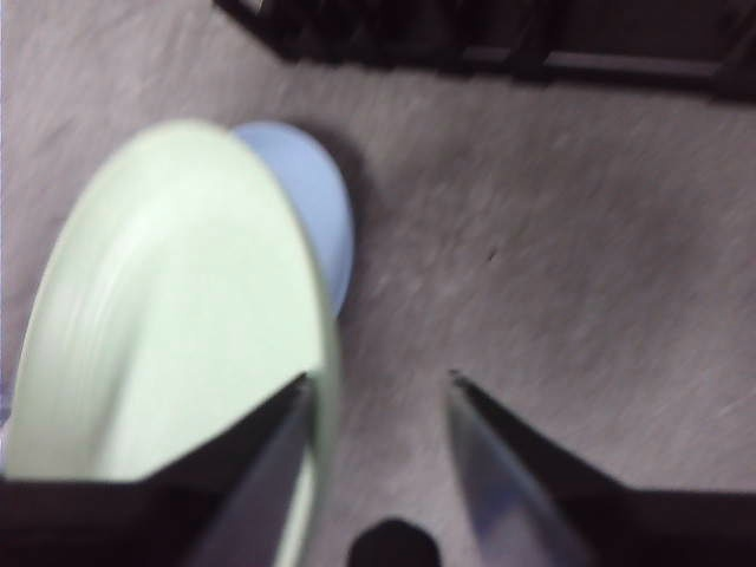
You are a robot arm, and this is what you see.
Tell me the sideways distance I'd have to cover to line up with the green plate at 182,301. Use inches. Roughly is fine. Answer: Looks like 3 in left.
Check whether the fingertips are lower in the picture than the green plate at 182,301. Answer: Yes.
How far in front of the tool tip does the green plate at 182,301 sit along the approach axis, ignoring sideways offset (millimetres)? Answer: 59 mm from the fingertips.
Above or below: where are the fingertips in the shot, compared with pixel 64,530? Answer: In the shot, the fingertips are above pixel 64,530.
